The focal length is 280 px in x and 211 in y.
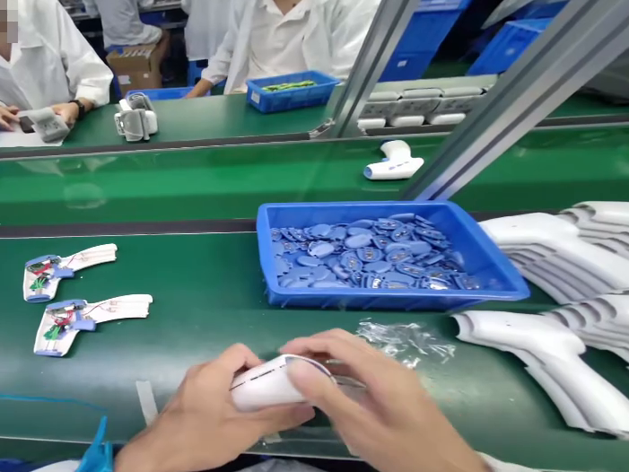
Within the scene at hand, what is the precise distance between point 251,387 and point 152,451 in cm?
9.4

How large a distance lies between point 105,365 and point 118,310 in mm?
86

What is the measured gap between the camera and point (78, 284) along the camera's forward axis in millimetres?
299

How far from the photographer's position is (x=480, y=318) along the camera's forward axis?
0.397 metres

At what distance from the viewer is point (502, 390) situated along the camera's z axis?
374 millimetres

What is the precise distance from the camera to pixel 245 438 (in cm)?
18.4

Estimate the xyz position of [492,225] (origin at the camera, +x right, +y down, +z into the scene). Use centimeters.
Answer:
(19.3, -1.1, 47.5)

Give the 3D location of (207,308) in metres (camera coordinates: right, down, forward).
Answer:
(-0.125, 0.123, 0.337)

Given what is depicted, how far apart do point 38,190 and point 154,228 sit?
0.822m

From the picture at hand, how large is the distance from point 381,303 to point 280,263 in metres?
0.129

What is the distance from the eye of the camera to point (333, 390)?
187mm

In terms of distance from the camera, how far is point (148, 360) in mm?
260

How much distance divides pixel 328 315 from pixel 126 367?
25.6 centimetres

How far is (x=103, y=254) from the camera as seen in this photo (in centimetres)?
34.3

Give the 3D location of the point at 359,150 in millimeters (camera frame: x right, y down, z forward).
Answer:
(80, -243, 748)

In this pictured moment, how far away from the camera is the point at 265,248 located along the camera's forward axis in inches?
13.91

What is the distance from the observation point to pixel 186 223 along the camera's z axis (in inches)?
18.08
